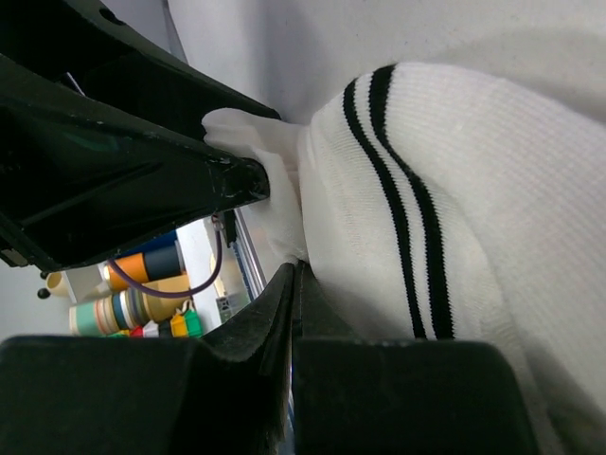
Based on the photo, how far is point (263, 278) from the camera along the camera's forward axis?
306 millimetres

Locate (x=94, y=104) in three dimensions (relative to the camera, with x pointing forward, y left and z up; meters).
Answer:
(0.111, 0.065, 0.036)

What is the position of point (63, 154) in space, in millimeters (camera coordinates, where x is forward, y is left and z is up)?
(117, 78, 22)

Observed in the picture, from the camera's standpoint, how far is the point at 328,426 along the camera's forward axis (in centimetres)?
2.9

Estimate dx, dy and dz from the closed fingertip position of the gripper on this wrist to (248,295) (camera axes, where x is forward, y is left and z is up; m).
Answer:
(0.248, 0.061, -0.056)

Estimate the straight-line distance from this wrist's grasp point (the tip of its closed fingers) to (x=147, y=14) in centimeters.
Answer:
59.6

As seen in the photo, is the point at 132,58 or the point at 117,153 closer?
the point at 117,153

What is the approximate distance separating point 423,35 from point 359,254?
0.057 m

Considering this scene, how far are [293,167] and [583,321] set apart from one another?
101 mm

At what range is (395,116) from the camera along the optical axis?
0.225ft

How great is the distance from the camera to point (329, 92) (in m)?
0.109

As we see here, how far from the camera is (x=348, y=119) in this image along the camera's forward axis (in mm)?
86

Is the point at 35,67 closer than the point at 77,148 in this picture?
No

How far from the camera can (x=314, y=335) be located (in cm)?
7.8

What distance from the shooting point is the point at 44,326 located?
243.9cm

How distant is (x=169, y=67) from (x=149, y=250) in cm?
240.3

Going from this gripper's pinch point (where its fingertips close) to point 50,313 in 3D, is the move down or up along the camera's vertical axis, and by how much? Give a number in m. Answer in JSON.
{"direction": "down", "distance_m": 0.565}

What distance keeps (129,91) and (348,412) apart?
0.157 meters

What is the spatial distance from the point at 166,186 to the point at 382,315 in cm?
8.1

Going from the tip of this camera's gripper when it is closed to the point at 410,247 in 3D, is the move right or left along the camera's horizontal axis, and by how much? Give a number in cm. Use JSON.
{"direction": "right", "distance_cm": 2.7}

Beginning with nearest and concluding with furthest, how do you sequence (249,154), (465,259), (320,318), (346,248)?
(465,259) → (320,318) → (346,248) → (249,154)

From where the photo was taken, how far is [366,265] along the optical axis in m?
0.103

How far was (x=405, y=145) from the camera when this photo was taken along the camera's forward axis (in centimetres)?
6.9

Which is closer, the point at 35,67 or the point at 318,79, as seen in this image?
the point at 318,79

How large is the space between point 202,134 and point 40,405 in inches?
5.52

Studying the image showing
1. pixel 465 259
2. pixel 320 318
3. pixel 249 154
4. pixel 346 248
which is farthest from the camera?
pixel 249 154

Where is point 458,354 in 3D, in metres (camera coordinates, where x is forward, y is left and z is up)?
(0.033, -0.013, -0.011)
